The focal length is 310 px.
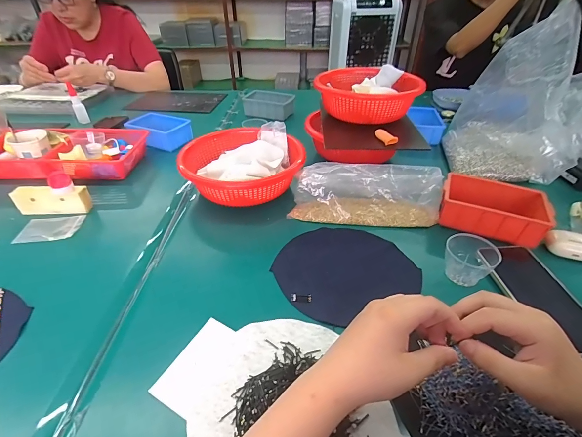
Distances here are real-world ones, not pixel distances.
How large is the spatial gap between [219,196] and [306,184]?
5.95 inches

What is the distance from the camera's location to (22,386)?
0.32 m

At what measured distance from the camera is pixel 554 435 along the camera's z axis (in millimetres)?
278

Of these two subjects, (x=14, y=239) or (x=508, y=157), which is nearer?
(x=14, y=239)

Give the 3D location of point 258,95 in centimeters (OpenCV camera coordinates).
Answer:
(-10.1, -38.3, 95.4)

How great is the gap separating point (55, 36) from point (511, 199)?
62.13 inches

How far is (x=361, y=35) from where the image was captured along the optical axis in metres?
2.33

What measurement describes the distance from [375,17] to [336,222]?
7.633 ft

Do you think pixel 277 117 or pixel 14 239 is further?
pixel 277 117

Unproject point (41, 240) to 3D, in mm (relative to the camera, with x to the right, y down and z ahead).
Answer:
(-405, 36, 498)

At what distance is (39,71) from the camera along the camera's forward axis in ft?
3.33

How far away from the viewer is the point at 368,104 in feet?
1.98

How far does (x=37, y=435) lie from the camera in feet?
0.93

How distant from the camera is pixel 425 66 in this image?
3.933ft

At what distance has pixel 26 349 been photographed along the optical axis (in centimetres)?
35.0

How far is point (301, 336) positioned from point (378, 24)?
2.55m

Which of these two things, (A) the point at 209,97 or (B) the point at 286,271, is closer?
(B) the point at 286,271

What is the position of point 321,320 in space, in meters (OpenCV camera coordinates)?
(0.037, 0.125, 0.377)

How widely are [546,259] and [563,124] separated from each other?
0.24 meters

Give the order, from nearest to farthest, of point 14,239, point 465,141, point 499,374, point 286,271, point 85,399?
1. point 499,374
2. point 85,399
3. point 286,271
4. point 14,239
5. point 465,141

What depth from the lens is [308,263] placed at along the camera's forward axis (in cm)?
44.1

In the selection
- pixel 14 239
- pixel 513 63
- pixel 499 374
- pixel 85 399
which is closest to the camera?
pixel 499 374

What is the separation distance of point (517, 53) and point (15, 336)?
894mm
